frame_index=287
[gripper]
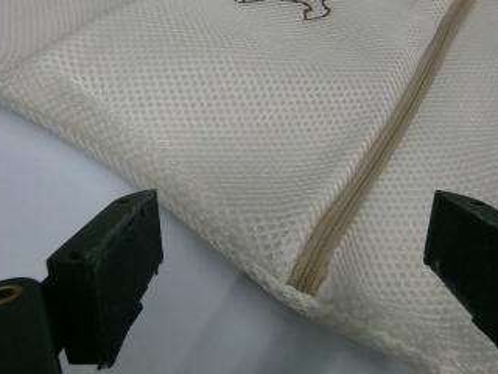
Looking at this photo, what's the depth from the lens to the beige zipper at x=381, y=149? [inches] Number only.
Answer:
7.2
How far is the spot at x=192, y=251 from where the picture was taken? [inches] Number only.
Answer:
5.8
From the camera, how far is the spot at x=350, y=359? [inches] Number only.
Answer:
4.4
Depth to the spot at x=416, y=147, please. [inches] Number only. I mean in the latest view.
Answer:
7.2
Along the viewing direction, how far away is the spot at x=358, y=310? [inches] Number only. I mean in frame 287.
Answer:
4.9
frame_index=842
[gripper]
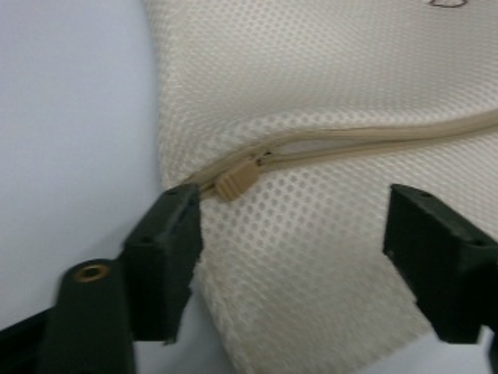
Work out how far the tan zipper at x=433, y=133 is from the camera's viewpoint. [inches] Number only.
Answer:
5.9
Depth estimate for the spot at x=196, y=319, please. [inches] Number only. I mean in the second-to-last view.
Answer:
5.3
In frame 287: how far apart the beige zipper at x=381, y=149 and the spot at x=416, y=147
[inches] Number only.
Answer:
0.8
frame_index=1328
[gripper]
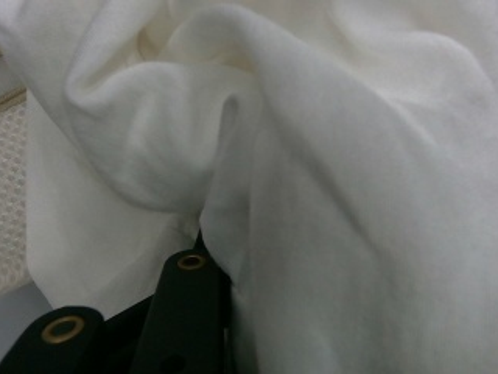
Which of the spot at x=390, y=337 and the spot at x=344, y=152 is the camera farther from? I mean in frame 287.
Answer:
spot at x=344, y=152
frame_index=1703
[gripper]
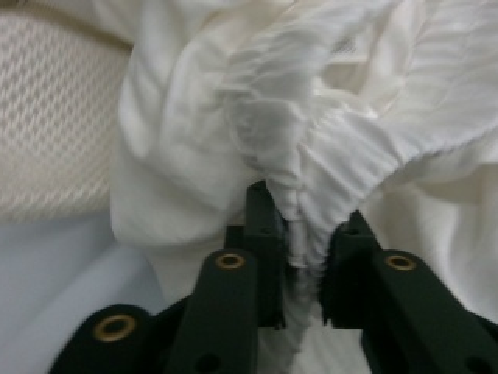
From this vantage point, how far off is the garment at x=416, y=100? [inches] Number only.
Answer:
5.6
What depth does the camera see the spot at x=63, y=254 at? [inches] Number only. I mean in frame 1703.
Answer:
5.4
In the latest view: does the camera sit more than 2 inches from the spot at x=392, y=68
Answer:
Yes.
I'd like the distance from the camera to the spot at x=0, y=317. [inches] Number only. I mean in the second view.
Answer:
4.6
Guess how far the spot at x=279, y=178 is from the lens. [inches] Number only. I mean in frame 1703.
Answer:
3.7
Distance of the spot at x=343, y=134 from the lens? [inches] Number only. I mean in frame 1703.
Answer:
3.7
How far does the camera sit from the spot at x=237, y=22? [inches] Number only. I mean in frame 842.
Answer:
7.0
